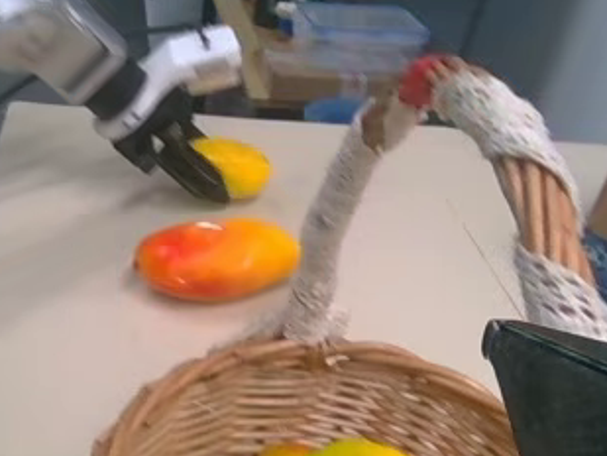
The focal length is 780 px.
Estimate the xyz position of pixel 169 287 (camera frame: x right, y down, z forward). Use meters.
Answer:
(-0.083, 0.037, 0.478)

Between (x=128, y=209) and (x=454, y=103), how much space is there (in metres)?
0.404

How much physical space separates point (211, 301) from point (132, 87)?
0.500 ft

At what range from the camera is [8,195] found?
22.29 inches

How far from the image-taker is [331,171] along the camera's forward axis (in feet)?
0.985

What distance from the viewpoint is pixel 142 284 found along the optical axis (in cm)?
51.3

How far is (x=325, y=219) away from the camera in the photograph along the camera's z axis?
0.306m

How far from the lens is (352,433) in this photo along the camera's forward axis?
356 millimetres

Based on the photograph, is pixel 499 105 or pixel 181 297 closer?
pixel 499 105

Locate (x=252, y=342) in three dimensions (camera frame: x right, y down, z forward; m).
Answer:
(-0.022, 0.049, 0.333)

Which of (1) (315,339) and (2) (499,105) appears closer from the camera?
(2) (499,105)

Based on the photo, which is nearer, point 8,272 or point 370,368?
point 370,368

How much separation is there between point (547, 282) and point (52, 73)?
38.4cm

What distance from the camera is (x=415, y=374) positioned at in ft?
1.130

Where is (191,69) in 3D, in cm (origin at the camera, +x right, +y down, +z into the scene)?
(-7.9, -11.0, 54.3)

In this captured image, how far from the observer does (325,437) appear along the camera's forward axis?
1.177ft

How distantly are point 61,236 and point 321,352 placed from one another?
0.272 meters

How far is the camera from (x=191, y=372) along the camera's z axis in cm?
31.3

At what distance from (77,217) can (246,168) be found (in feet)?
0.437

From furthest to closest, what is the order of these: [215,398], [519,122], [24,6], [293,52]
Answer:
[293,52] → [24,6] → [215,398] → [519,122]

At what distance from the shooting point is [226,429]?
33.6 cm

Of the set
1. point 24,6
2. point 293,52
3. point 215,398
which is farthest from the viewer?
point 293,52

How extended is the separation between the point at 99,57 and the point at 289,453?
28.5cm
